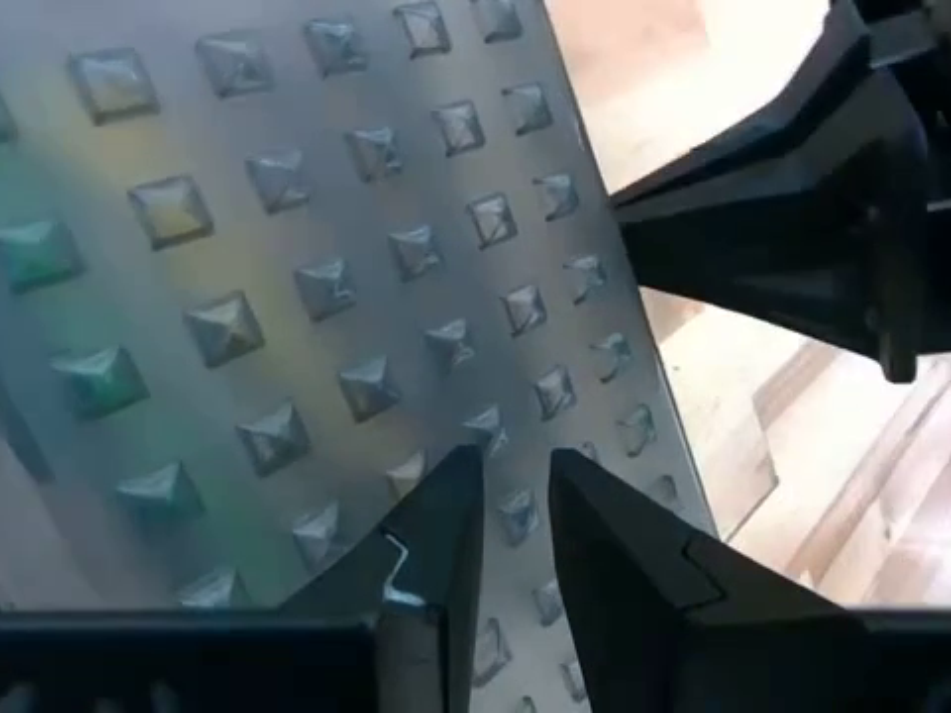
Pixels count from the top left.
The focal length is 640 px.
How far sideways must you move the gripper to be aligned with the lid near (x=274, y=298) (m)? Reply in plain English. The TCP must translate sideways to align with the lid near (x=274, y=298), by 0.043 m to the left.
Along the approach vector, what's the offset from the TCP to the lid near (x=274, y=298) (m)? Reply in plain English. Along the gripper's pointing direction, the lid near (x=274, y=298) lies ahead of the fingertips by 0.015 m.
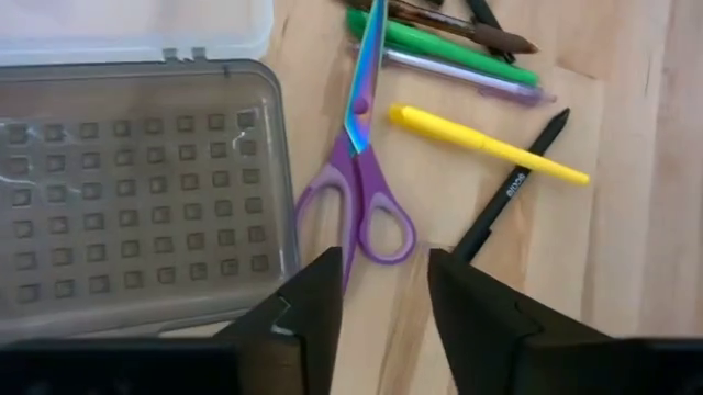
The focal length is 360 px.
How far sideways must you move the gripper to be aligned with the green pen near (x=439, y=46) (m)? Reply in plain English. The TCP must translate sideways to align with the green pen near (x=439, y=46), by 0.044 m to the right.
Along the approach vector, what's the offset from the TCP to the green pen near (x=439, y=46) (m)? Reply in plain English. Along the gripper's pointing direction, the green pen near (x=439, y=46) lies ahead of the fingertips by 0.152 m.
